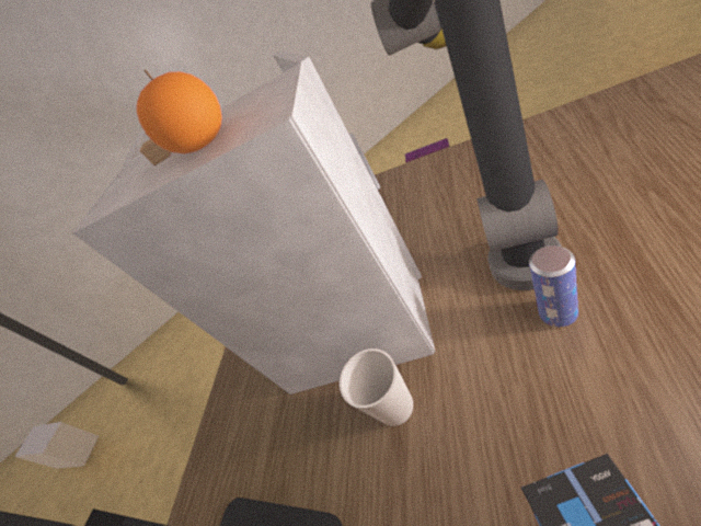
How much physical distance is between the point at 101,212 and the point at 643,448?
68.0 centimetres

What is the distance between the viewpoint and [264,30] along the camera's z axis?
2342 mm

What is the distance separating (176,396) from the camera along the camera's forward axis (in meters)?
2.20

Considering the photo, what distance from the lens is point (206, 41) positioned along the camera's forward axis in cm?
220.5

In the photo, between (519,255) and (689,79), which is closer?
(519,255)

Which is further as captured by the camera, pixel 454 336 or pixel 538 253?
pixel 454 336

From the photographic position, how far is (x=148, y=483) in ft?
6.15

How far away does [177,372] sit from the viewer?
2345 mm

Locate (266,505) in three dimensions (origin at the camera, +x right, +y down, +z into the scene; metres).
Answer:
(-0.131, 0.378, 0.570)

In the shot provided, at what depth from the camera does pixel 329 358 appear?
61.7 centimetres

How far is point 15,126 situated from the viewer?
75.68 inches

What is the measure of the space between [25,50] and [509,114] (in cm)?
244.0

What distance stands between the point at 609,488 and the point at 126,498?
2.34 m

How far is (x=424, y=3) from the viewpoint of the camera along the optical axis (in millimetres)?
542

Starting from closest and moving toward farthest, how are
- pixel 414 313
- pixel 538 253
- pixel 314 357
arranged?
pixel 538 253 < pixel 414 313 < pixel 314 357

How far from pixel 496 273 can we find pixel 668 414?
284mm

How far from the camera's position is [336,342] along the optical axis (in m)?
0.58

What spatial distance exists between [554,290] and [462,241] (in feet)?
0.91

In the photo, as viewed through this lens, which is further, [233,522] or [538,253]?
[233,522]

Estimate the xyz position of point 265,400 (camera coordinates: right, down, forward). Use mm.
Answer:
(-166, 269, 717)

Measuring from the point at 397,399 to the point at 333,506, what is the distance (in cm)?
18.9

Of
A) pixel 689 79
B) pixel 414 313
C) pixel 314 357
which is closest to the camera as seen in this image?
pixel 414 313

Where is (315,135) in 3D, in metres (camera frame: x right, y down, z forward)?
(-0.036, -0.135, 0.387)
